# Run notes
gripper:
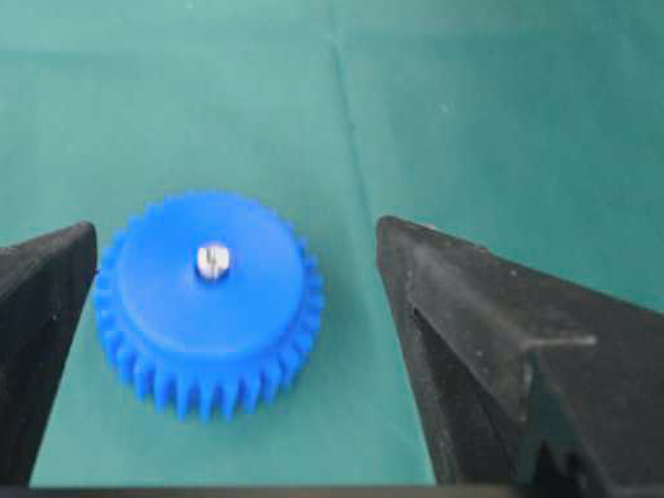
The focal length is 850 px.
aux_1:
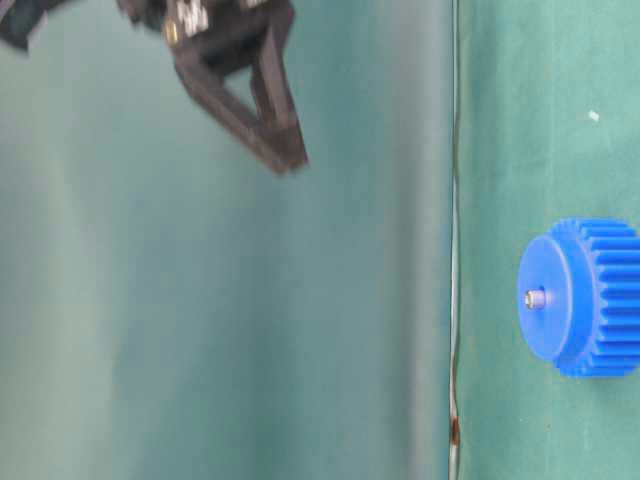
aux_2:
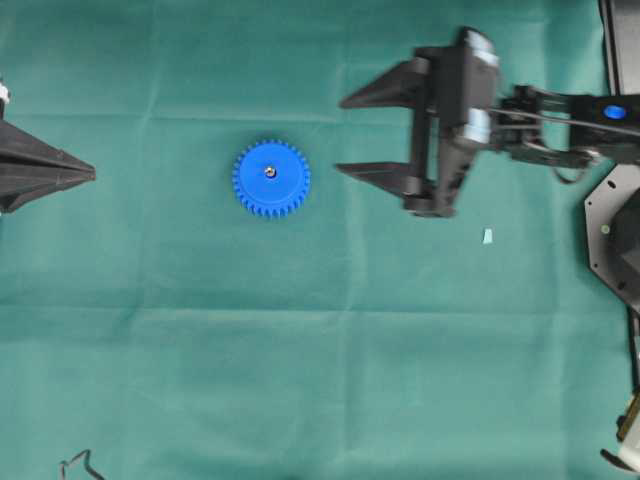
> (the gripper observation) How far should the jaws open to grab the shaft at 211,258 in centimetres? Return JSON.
{"value_cm": 1.3}
